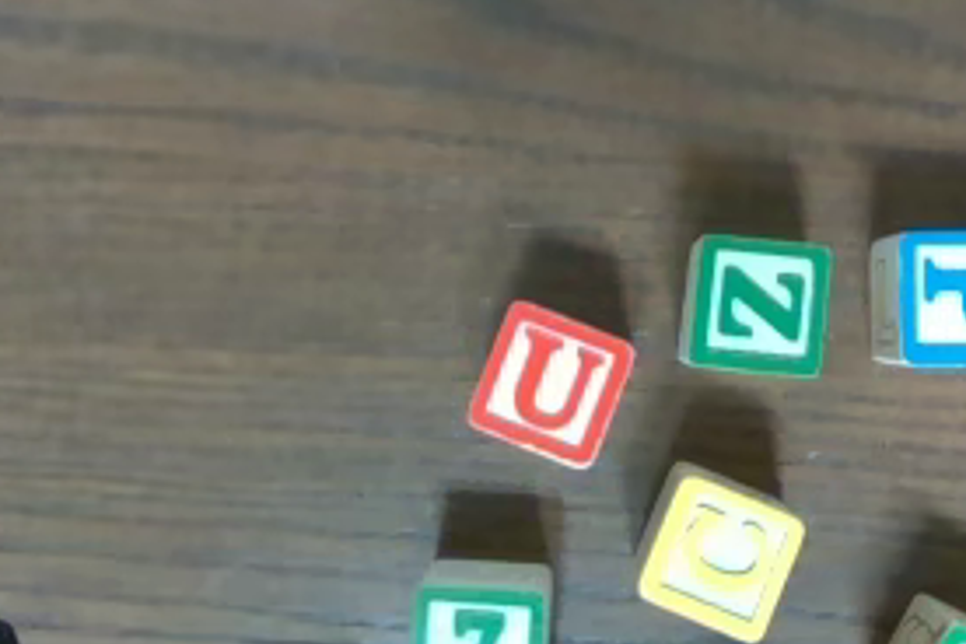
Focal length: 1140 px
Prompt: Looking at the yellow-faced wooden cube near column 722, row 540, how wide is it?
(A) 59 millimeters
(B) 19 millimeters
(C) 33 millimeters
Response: C

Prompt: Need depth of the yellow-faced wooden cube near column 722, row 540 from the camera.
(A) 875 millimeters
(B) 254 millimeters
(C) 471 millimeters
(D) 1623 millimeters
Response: B

